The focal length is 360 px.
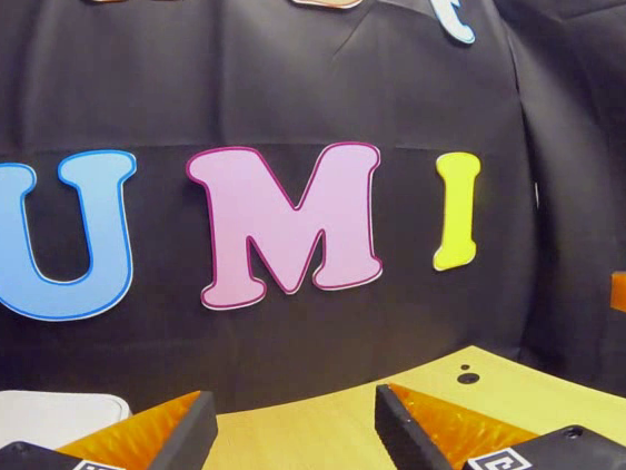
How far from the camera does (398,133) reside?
27.55 inches

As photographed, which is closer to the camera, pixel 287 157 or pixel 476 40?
pixel 287 157

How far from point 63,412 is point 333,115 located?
693 mm

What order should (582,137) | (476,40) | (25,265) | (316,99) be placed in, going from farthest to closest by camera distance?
1. (476,40)
2. (582,137)
3. (316,99)
4. (25,265)

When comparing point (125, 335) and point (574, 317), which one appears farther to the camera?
point (574, 317)

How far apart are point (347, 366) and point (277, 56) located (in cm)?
75.1

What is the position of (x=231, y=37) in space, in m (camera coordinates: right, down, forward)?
(-0.141, -0.401, 0.536)

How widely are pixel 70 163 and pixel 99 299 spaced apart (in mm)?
258

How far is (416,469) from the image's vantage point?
8.8 cm

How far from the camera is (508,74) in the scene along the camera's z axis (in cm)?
83.6

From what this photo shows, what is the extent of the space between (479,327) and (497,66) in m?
0.84

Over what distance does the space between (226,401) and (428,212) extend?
63.7 centimetres

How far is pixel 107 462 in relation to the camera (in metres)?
0.08

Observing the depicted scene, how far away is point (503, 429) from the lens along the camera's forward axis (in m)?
0.09

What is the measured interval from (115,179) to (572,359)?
48.46 inches

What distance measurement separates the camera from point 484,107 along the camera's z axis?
2.596 ft

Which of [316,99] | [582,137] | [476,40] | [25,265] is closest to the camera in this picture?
[25,265]

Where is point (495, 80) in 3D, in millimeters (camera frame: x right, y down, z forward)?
(516, -473, 811)

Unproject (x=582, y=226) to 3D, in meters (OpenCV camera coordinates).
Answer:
(0.696, -0.011, 0.728)

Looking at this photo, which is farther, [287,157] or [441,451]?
[287,157]

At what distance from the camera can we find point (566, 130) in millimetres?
718

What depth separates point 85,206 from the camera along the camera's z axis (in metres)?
0.48

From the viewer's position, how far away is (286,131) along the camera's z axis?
1.973 feet
